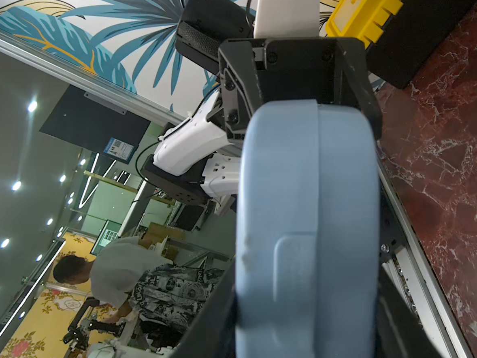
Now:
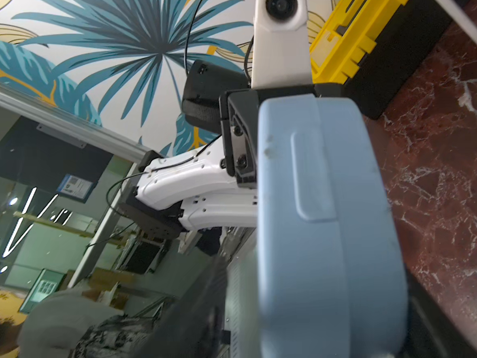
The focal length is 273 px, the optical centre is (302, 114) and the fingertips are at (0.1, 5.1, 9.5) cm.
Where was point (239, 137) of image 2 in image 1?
[230, 91]
